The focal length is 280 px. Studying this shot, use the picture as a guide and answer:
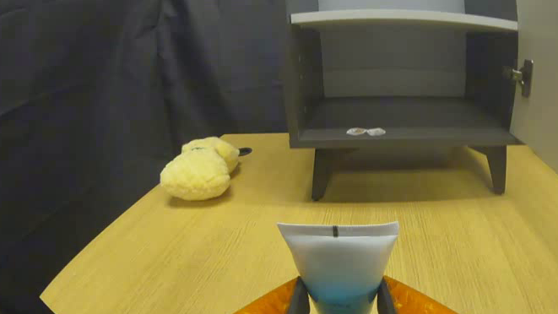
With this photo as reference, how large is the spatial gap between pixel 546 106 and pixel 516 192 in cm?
19.8

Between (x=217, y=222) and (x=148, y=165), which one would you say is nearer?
(x=217, y=222)

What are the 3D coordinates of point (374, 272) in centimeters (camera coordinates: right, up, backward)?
(4.0, -5.9, -10.8)

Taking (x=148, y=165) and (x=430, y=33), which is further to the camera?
(x=148, y=165)

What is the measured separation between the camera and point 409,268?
0.253m

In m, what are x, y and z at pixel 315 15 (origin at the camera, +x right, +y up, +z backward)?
(0.034, 0.202, -0.302)

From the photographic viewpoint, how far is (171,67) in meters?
0.855

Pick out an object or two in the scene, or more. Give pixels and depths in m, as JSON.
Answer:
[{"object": "wooden table", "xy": [517, 246], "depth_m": 0.226}, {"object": "handle", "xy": [522, 76], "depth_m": 0.241}, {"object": "dark grey cabinet", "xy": [394, 10], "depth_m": 0.276}, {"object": "bottom floor", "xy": [390, 118], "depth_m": 0.409}, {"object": "yellow plush toy", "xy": [199, 169], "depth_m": 0.441}]

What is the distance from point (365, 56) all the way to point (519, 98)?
0.337 m

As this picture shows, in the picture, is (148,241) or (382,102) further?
(382,102)

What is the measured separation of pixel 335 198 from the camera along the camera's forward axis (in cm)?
40.2

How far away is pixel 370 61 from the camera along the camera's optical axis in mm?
526

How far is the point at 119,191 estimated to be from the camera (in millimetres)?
782

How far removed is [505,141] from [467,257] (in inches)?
7.47

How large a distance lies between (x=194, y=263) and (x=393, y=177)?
1.118 ft

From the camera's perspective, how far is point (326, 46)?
0.538 m

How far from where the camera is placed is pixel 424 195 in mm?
368

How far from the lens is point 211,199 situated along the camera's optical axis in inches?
17.91
